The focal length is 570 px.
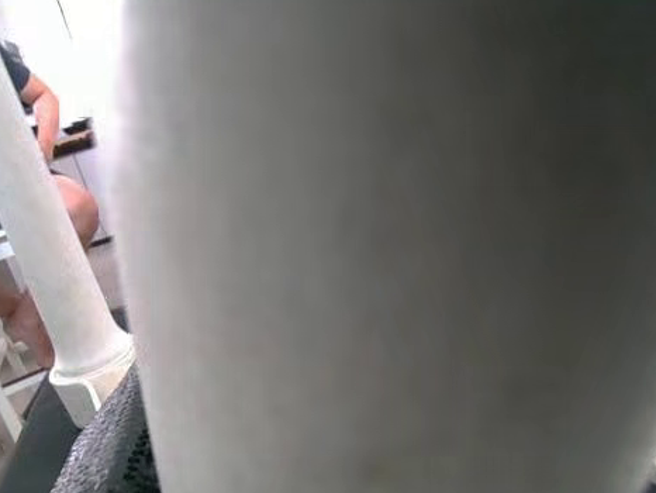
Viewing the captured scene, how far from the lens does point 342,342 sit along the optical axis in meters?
0.053

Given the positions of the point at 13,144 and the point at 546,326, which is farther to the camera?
the point at 13,144

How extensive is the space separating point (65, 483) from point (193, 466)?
16 millimetres

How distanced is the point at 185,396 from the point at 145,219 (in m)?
0.019

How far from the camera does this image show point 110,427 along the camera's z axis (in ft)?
0.226

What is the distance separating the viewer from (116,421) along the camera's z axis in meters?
0.069

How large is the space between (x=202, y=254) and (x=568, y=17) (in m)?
0.036

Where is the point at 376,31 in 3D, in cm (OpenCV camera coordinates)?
(0.4, -1.7, 4.5)

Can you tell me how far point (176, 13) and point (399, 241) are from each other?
2.7 centimetres

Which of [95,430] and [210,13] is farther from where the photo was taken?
[95,430]

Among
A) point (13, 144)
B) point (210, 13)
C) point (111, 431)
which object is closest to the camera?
point (210, 13)

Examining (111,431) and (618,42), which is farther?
(111,431)

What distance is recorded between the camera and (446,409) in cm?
5.5

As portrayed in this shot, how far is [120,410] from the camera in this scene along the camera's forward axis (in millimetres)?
71

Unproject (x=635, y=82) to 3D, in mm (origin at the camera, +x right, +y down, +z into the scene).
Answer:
(24, -13, 47)

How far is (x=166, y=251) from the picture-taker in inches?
2.17

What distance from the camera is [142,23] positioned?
0.048 m

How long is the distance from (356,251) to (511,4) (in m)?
0.023

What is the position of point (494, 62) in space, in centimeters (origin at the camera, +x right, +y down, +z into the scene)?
(1.3, -1.4, 4.6)

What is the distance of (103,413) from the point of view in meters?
0.073

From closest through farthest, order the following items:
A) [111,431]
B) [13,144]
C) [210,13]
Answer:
1. [210,13]
2. [111,431]
3. [13,144]

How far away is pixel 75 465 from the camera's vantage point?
0.066 meters
